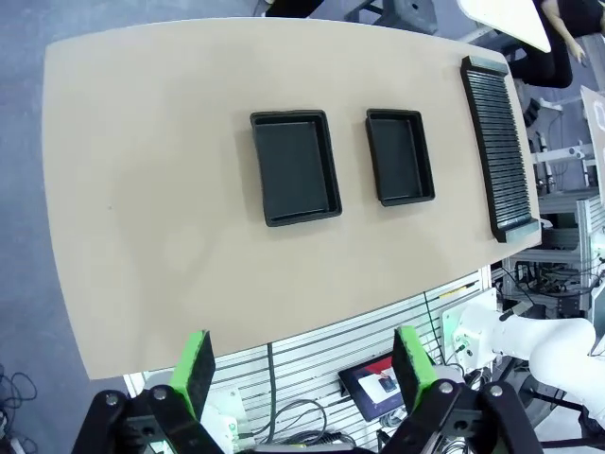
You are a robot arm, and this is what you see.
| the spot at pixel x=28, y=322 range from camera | 107.3cm |
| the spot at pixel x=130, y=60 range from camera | 47.9cm |
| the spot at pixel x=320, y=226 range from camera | 60.9cm |
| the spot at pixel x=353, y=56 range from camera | 63.3cm |
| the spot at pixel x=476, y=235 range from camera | 76.0cm |
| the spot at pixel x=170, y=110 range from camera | 50.9cm |
